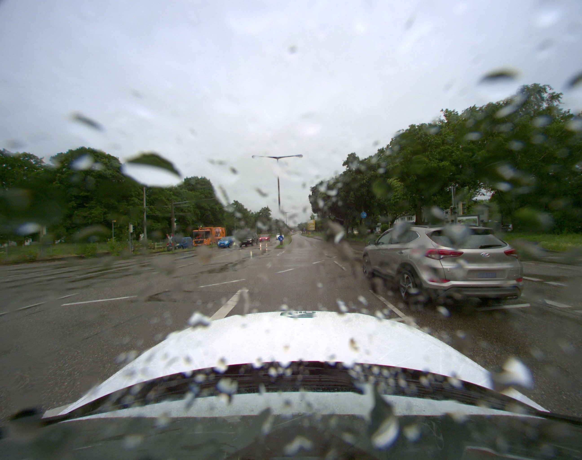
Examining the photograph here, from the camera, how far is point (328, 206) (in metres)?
39.1

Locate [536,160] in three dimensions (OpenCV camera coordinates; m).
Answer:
(27.76, -7.79, 25.02)

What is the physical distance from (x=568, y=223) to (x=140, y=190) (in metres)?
60.9

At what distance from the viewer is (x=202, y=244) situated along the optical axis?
34.9 meters

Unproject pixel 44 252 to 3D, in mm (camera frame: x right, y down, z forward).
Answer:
(-25641, 2371, 22288)

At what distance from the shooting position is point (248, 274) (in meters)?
7.97

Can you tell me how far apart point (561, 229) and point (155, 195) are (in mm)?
63366

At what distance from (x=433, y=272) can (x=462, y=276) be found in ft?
1.28

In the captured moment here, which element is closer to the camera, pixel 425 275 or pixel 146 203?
pixel 425 275

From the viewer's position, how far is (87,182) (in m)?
34.8

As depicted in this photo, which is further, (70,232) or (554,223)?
(70,232)

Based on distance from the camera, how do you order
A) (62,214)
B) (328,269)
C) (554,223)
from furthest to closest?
1. (62,214)
2. (554,223)
3. (328,269)

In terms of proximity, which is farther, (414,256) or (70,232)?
(70,232)

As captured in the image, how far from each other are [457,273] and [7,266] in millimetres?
27562

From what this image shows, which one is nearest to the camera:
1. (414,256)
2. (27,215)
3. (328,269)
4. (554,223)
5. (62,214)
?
(414,256)

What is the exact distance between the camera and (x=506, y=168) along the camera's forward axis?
85.5ft

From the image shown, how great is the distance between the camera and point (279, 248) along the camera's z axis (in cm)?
2166

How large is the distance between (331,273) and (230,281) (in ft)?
11.5

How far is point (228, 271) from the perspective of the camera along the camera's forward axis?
29.5ft

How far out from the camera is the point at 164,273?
9038 mm

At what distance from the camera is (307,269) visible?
28.3 feet

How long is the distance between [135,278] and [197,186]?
66.4 metres

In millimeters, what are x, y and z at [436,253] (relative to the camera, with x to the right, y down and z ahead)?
(2391, 406, 3675)
